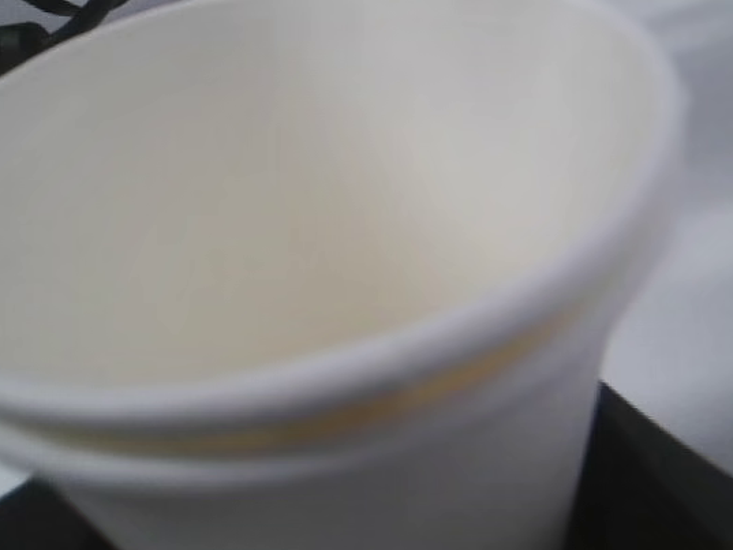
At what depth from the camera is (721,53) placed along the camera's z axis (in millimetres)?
298

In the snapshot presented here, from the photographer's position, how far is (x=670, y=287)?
0.211 m

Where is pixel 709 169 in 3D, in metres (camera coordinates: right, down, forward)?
(0.126, -0.039, 0.245)

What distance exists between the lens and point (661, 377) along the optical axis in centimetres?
18.9

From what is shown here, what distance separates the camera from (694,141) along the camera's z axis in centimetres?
25.9

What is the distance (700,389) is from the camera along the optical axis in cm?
18.2

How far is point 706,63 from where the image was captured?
29.6 centimetres

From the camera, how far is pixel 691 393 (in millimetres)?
182

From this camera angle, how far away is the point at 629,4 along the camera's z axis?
35.9cm

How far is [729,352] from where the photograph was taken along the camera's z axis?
18.8 centimetres
